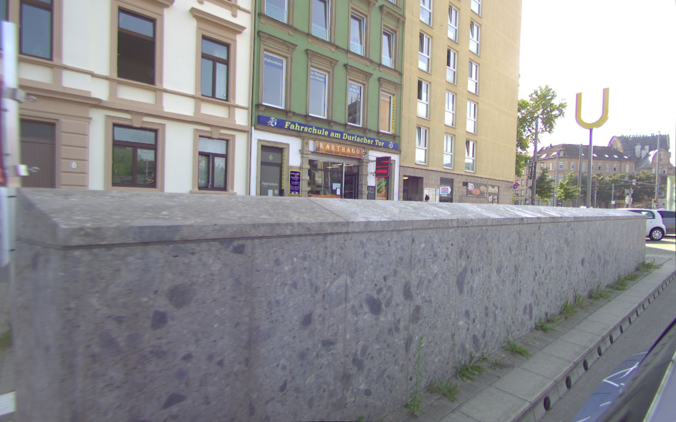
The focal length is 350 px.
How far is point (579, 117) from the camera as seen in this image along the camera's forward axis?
31.8 ft

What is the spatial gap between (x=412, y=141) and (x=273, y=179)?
9.27 m

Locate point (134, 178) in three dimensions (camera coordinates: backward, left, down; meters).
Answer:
(-11.36, 6.47, -0.88)

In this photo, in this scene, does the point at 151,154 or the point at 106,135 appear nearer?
the point at 106,135

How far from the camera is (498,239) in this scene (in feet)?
10.6

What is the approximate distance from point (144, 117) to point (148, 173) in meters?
1.73

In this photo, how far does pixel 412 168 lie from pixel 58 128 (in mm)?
16211

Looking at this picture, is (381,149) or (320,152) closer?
(320,152)

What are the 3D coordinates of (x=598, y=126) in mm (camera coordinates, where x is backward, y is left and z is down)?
(-9378, -7118, -2095)

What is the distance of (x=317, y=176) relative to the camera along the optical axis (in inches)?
903

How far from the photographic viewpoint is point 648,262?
8.31 metres

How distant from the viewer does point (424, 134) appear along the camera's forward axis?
23.0 meters

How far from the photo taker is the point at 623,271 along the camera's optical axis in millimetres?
6654

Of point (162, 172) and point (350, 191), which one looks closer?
point (162, 172)

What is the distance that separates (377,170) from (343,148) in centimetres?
242

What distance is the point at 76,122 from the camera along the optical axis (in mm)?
9985

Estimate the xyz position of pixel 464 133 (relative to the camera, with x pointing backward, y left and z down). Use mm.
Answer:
(-23945, -8980, -4857)

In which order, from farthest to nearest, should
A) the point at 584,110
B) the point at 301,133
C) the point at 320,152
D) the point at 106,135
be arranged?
the point at 320,152, the point at 301,133, the point at 106,135, the point at 584,110

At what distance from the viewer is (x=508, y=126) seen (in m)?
28.3

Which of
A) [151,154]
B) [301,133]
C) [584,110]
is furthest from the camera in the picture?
[301,133]

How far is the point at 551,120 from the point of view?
4292 centimetres

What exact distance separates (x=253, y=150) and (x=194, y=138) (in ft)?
7.56

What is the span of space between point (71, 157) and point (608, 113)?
1475cm
